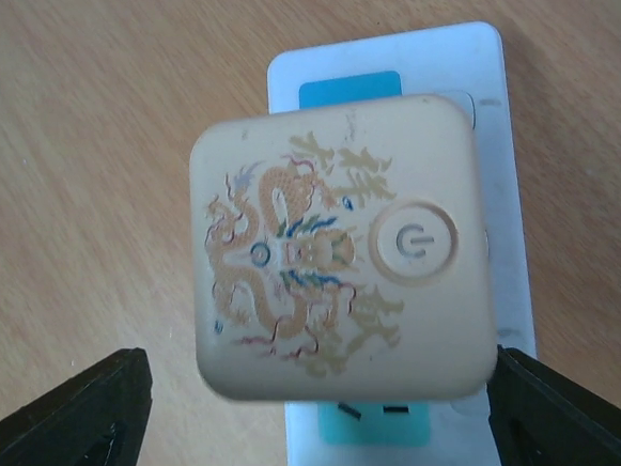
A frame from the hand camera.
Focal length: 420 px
distance camera to point [615, 265]:
145 mm
viewer distance to point [311, 429]:
133 mm
point [362, 417] camera depth:
130 mm
range point [615, 265] to point [182, 143]:
174 mm
sensor-to-point [182, 143] distance:
182 mm
